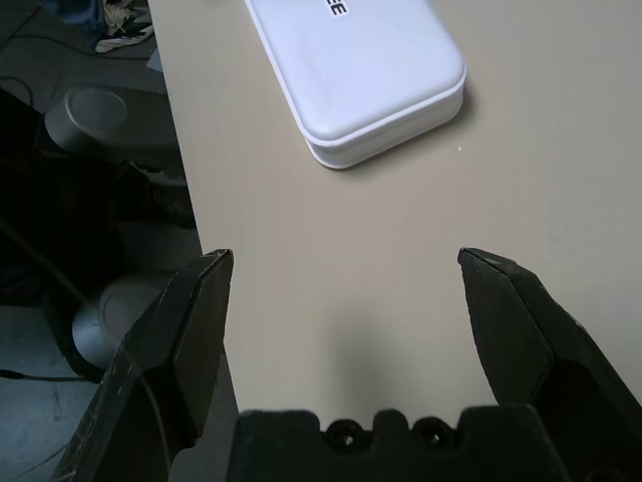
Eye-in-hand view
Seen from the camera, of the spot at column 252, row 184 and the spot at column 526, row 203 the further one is the spot at column 252, row 184.
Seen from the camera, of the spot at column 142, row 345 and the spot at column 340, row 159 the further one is the spot at column 340, row 159.
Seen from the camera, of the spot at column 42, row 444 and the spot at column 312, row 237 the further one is the spot at column 42, row 444.
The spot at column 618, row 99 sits 7 inches from the camera.
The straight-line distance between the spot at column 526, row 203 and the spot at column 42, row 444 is 50 inches.
